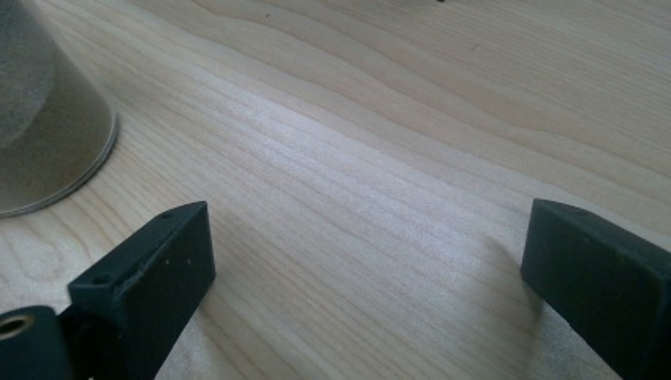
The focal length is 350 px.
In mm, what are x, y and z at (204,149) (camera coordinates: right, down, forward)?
(-54, -17, 142)

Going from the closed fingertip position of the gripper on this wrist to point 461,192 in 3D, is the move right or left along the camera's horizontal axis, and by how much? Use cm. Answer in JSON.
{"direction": "right", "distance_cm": 4.0}

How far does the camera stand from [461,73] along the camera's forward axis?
163mm

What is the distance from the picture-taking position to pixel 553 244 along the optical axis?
8.3cm

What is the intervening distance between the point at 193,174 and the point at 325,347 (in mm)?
82

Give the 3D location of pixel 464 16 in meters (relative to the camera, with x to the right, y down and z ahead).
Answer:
(0.070, -0.093, 0.184)

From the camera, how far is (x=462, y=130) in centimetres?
14.6

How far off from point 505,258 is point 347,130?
0.256ft

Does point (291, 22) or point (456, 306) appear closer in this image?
point (456, 306)

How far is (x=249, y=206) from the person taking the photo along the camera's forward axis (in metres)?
0.129

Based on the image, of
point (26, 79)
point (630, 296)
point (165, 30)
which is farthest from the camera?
point (165, 30)

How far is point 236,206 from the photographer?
12.9cm

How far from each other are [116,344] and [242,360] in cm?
5.4

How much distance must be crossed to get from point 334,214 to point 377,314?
0.124 ft

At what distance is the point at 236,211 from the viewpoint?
0.421ft

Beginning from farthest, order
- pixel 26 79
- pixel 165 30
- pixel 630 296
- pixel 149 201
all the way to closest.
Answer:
pixel 165 30 > pixel 149 201 > pixel 26 79 > pixel 630 296

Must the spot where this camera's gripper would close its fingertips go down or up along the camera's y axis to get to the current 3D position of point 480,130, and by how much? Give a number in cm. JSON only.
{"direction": "up", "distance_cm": 3.2}

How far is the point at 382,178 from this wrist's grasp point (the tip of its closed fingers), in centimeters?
2.7

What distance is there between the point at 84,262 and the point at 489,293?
0.139 m

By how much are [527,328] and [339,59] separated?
137mm

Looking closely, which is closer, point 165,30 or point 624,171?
point 624,171

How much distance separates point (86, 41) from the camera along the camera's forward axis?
0.175 meters

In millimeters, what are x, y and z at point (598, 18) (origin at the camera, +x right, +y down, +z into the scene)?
(143, -93, 185)

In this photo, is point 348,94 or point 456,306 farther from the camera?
point 348,94

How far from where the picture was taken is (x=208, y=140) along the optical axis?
144mm

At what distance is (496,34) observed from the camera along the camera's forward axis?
177 millimetres

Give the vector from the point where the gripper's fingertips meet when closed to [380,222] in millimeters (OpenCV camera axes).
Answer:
(8, 5, 14)
